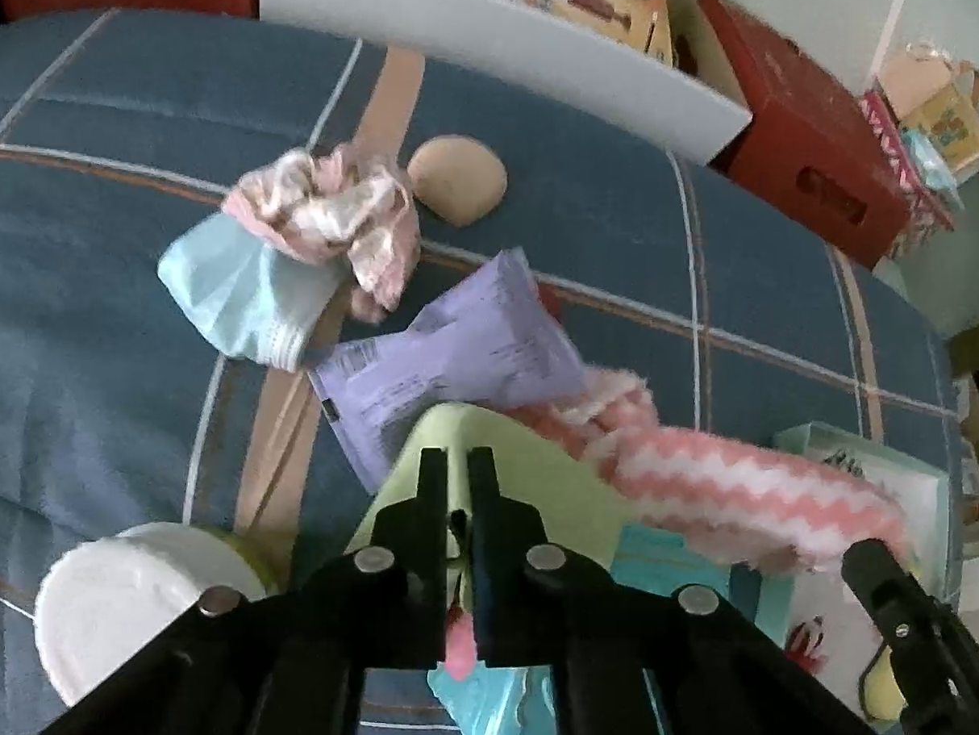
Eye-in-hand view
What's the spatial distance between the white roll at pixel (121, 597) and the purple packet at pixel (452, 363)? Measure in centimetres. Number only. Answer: 12.9
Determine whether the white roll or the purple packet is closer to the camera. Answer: white roll
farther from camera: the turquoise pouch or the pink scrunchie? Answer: pink scrunchie
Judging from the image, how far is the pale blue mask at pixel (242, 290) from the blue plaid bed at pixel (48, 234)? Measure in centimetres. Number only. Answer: 11.7
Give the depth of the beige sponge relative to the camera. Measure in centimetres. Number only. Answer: 24.0
